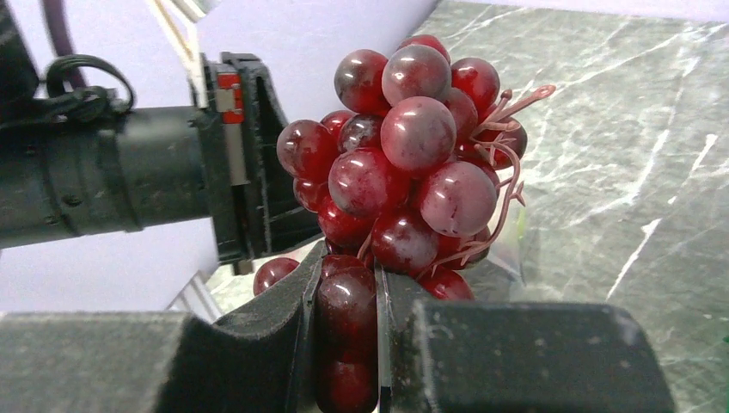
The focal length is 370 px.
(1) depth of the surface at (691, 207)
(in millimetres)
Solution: Roughly 368 mm.
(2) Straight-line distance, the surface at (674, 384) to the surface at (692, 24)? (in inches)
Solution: It's about 17.0 in.
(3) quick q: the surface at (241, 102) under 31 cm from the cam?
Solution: yes
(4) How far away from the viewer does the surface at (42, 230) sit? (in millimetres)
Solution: Approximately 157 mm.
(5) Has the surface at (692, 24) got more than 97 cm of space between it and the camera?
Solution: no
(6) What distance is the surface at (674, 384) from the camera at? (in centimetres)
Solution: It's 31.2 cm away.
